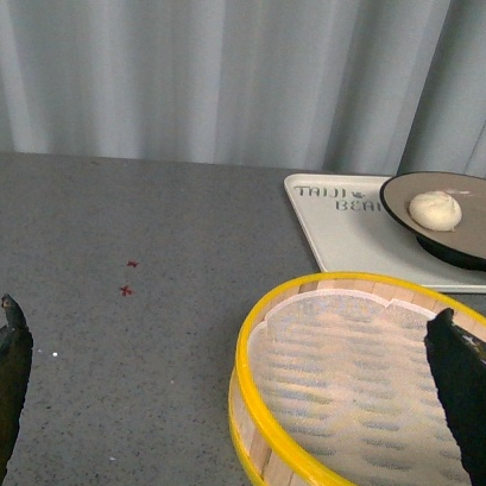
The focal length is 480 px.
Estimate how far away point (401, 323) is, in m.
0.420
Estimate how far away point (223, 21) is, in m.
0.654
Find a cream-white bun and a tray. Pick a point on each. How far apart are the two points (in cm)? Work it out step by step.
Cream-white bun: pixel (435, 209), depth ≈ 57.6 cm
Tray: pixel (353, 234), depth ≈ 60.7 cm
Offset across the image ≈ 9.5 cm
Depth offset = 60.7 - 57.6 = 3.1 cm
Straight-line distance = sqrt(offset across the image^2 + depth offset^2) = sqrt(9.5^2 + 3.1^2) = 10.0 cm
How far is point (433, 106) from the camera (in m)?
0.722
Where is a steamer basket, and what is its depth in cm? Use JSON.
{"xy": [295, 483], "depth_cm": 27.1}
